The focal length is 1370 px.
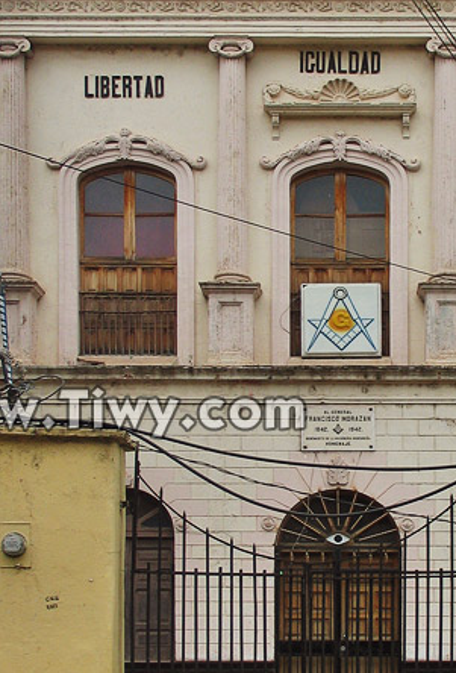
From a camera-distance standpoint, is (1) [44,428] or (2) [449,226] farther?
(2) [449,226]

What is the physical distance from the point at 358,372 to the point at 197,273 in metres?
2.32

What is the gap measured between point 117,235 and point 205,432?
274 cm

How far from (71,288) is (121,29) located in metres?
3.20

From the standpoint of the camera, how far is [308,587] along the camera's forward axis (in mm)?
10917

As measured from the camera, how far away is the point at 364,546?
15.0m

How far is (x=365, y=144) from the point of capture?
1657 cm

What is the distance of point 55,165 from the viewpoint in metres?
16.7

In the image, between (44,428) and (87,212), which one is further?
(87,212)

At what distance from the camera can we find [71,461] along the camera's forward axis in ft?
32.4

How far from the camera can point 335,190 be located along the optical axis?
16793 mm

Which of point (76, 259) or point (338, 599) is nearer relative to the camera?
point (338, 599)

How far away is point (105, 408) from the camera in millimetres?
16011

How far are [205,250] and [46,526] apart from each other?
7237 mm

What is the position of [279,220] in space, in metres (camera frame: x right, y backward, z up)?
(0.62, -16.60, 1.41)

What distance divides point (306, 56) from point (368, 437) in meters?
4.70

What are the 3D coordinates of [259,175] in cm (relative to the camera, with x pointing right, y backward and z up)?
(39, -1667, 197)

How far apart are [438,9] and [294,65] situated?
1.88 m

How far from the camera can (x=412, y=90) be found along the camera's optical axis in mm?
16523

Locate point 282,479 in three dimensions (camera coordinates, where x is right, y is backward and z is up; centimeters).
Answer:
(63, -1599, -165)

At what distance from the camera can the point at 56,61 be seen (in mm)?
16837
